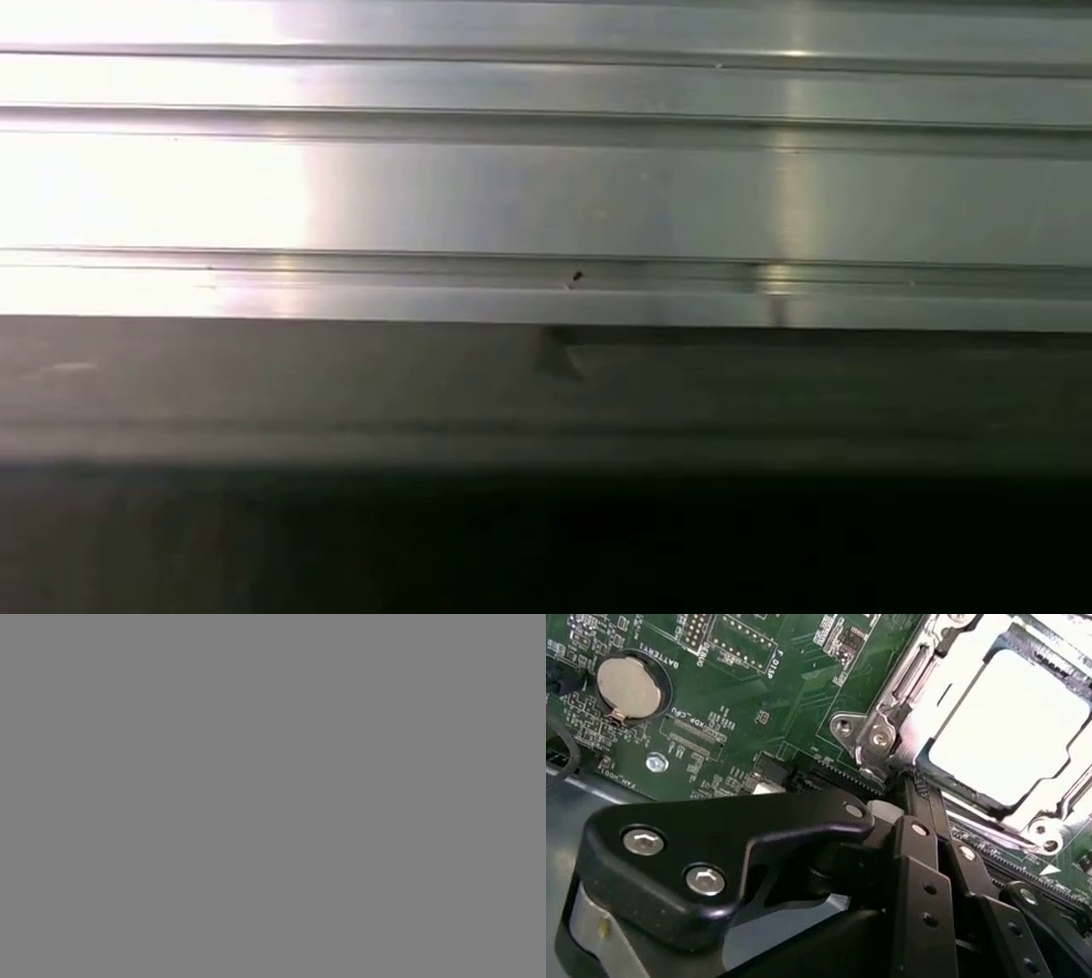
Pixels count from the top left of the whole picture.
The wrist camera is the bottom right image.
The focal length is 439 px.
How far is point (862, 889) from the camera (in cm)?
11.4
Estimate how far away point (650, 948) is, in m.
0.070
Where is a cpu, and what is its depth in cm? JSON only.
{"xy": [1016, 727], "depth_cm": 14.4}
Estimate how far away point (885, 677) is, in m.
0.144
